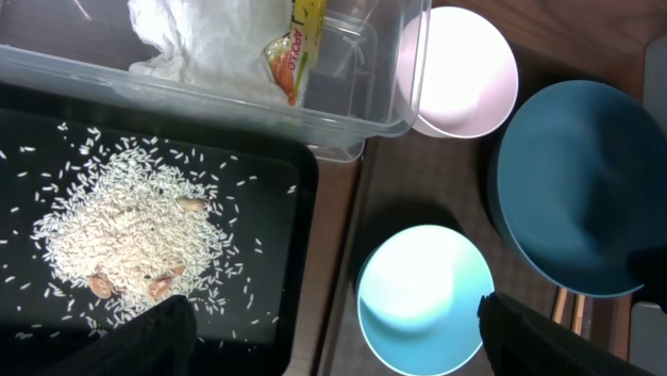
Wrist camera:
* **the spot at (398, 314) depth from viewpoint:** 12.4 in.
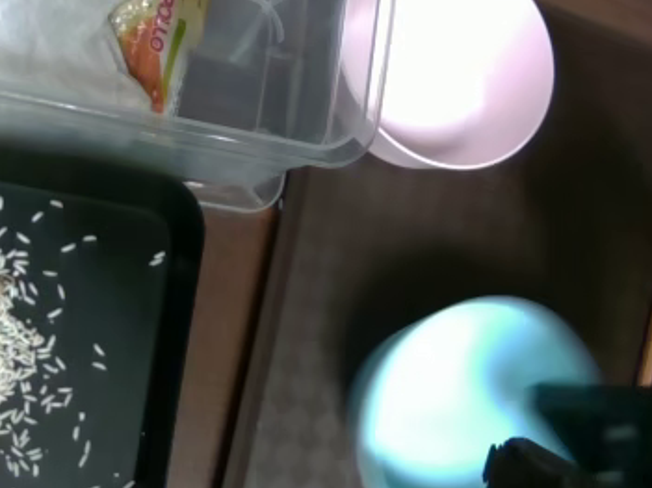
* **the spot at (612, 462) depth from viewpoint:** 10.2 in.
